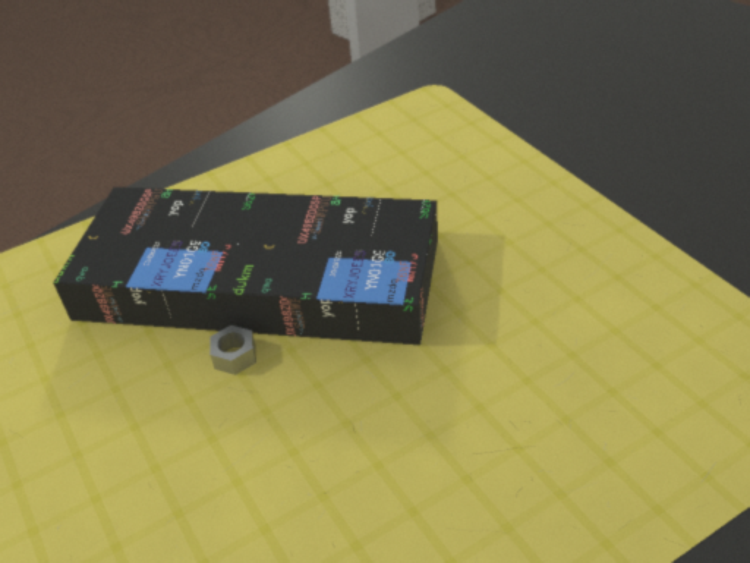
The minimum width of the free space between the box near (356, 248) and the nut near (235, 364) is 0.6cm.
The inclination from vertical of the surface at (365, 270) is 90°.
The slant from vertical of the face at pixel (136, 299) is 0°.
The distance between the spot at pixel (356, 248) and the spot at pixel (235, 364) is 10.4cm.
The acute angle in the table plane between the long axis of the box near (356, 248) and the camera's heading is 77°.
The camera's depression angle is 43°.
